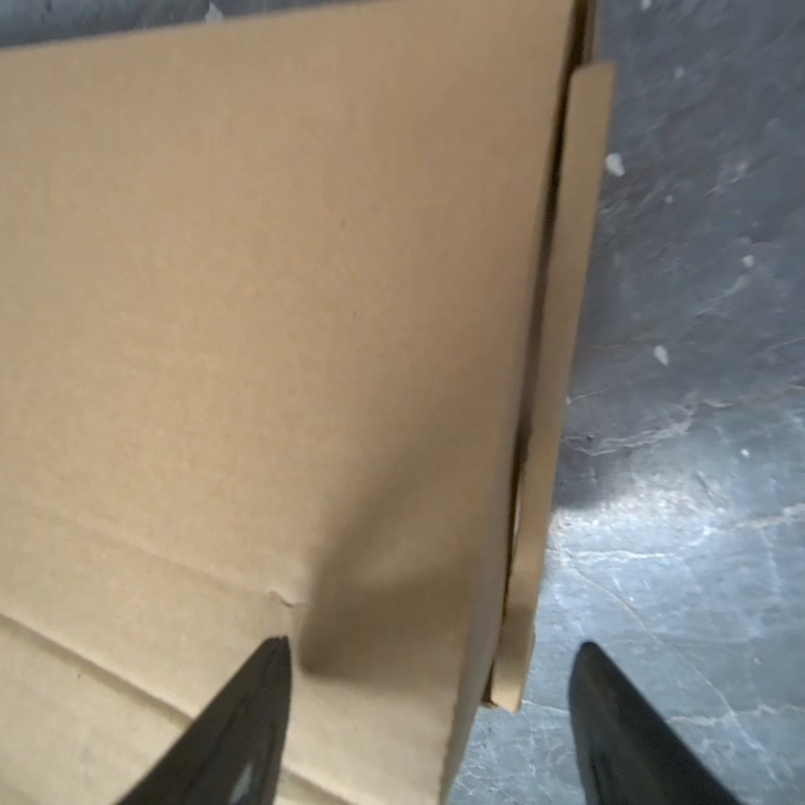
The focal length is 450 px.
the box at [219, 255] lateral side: left
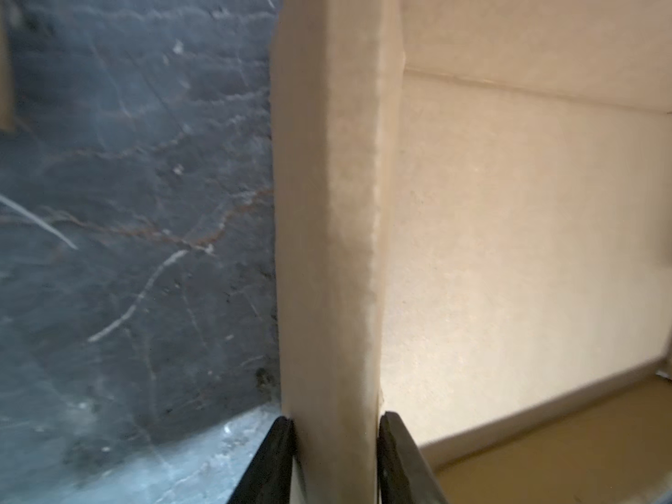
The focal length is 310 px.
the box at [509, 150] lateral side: right
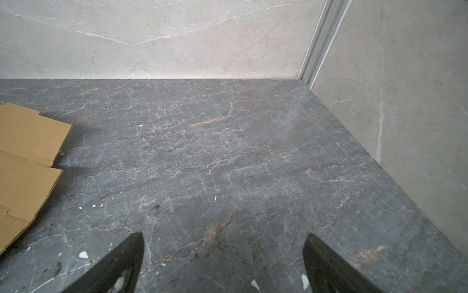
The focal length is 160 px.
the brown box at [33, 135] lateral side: left
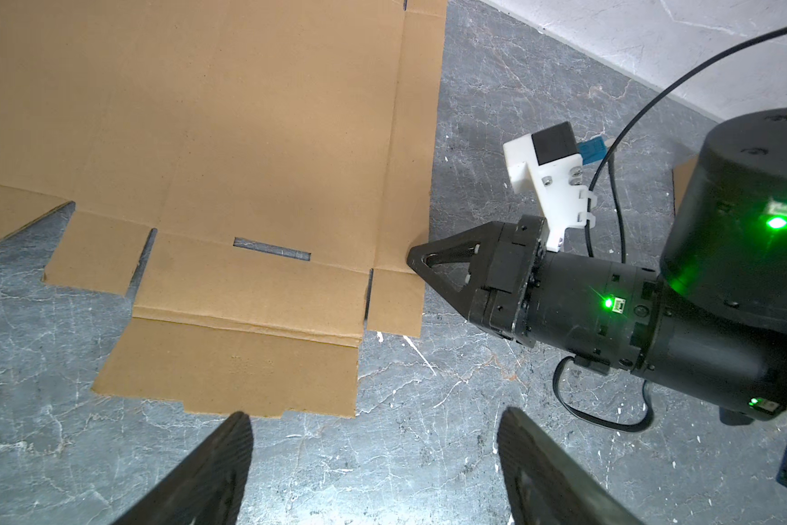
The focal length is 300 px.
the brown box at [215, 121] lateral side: left
